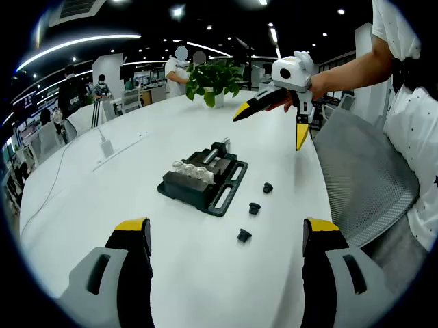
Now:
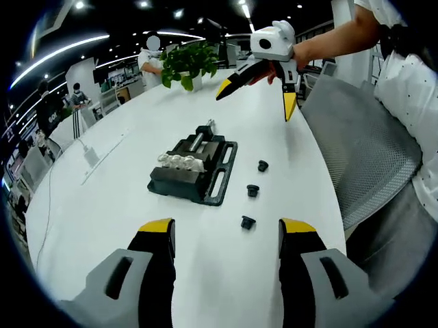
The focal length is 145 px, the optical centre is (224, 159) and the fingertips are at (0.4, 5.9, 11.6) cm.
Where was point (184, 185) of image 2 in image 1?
[192, 192]
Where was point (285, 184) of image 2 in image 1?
[286, 207]
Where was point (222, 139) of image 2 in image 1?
[234, 158]
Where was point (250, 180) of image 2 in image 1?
[253, 198]
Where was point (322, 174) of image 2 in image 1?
[322, 200]
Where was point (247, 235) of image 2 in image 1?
[242, 247]
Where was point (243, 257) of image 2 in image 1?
[234, 265]
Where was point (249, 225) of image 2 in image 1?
[245, 238]
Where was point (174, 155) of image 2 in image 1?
[188, 164]
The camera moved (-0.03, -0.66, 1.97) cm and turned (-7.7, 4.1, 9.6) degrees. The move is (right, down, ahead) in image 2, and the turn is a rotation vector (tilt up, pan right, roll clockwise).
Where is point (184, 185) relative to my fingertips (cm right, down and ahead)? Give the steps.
In image 1: (192, 192)
Lens distortion: small
With the camera's turn undone = (192, 192) rotated by (7.7, -4.1, -9.6) degrees = (186, 178)
Parallax in y = 178 - 185 = -7 px, too small to triangulate
Depth by eye ≈ 18.8 cm
Right of the camera ≈ -5.3 cm
Down from the camera ≈ 3.5 cm
Offset = (right, down, depth) - fingertips = (-5.3, 3.5, 18.8) - (0.4, 5.9, 11.6) = (-5.7, -2.4, 7.2) cm
If I closed now, would that point be between the fingertips? no
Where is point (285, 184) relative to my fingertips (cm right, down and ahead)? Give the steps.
In image 1: (286, 207)
Lens distortion: small
With the camera's turn undone = (286, 207) rotated by (7.7, -4.1, -9.6) degrees = (278, 176)
Parallax in y = 176 - 184 = -8 px, too small to triangulate
Depth by eye ≈ 22.3 cm
Right of the camera ≈ 10.3 cm
Down from the camera ≈ 4.2 cm
Offset = (right, down, depth) - fingertips = (10.3, 4.2, 22.3) - (0.4, 5.9, 11.6) = (9.9, -1.7, 10.7) cm
If I closed now, would that point be between the fingertips? no
